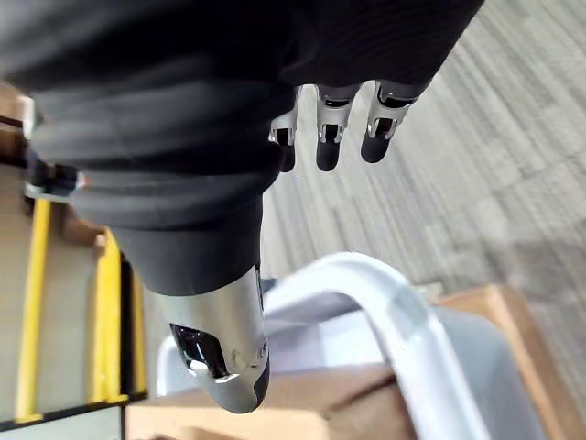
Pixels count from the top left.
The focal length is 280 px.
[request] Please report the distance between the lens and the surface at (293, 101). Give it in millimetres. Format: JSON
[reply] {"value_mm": 68}
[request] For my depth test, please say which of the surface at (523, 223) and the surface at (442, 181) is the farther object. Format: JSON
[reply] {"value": "surface at (442, 181)"}
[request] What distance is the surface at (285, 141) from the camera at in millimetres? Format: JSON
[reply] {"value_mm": 150}
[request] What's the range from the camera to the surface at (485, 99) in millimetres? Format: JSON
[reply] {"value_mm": 563}
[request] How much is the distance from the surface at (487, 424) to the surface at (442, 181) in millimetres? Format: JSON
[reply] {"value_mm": 570}
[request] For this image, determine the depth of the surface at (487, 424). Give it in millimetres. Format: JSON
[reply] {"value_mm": 130}
